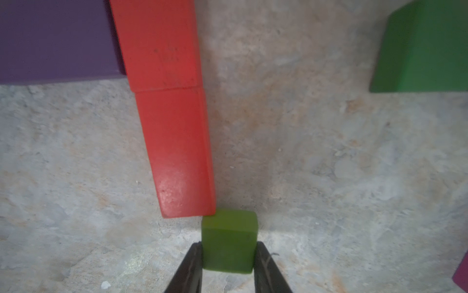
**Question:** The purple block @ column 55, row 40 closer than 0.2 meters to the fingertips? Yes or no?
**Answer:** Yes

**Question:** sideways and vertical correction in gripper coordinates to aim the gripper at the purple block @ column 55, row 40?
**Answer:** Left: 0.069 meters; up: 0.096 meters

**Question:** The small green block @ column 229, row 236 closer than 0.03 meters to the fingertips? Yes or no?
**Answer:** Yes

